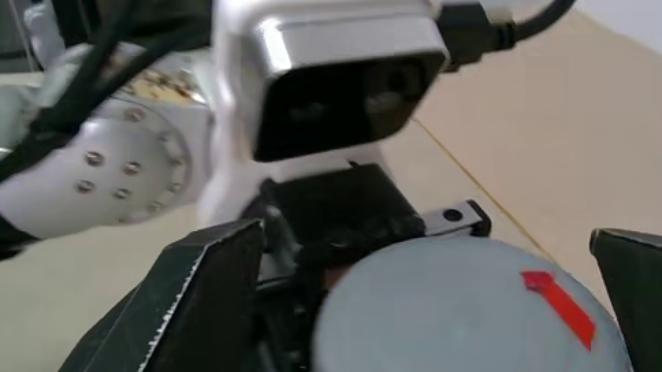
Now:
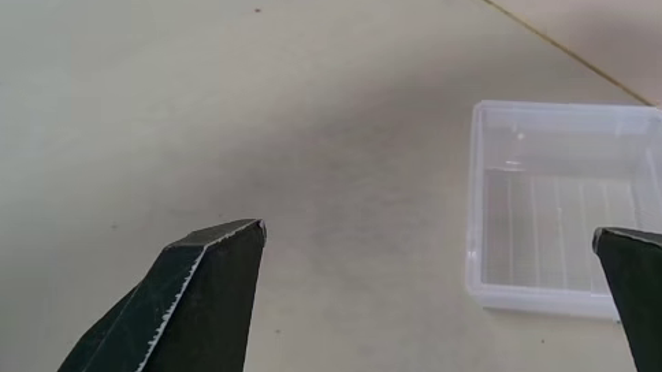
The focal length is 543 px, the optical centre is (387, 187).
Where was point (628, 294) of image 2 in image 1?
on the gripper
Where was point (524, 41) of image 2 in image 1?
hidden
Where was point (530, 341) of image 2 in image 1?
out of view
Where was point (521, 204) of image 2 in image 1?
out of view
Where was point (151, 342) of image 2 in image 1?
on the gripper
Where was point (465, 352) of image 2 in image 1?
out of view
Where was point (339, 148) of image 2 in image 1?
out of view
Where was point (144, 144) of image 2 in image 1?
hidden
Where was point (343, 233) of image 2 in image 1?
out of view
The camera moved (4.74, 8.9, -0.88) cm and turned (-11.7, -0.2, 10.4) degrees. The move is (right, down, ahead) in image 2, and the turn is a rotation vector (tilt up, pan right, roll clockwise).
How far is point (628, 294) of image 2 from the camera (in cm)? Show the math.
Same point in image 1: it moves with the camera, so can't triangulate
Estimated depth ≈ 9.2 cm
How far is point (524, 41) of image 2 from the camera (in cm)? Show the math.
Same point in image 1: hidden, so can't triangulate
Estimated depth ≈ 38.7 cm
